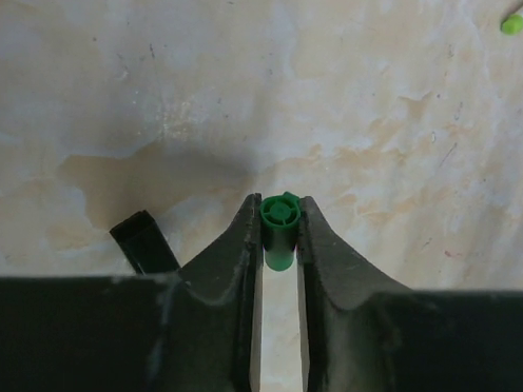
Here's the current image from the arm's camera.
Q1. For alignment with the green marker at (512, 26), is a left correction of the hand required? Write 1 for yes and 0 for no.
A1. 0

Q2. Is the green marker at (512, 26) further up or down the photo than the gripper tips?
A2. Up

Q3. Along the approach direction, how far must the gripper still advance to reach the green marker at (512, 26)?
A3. Around 5.1 inches

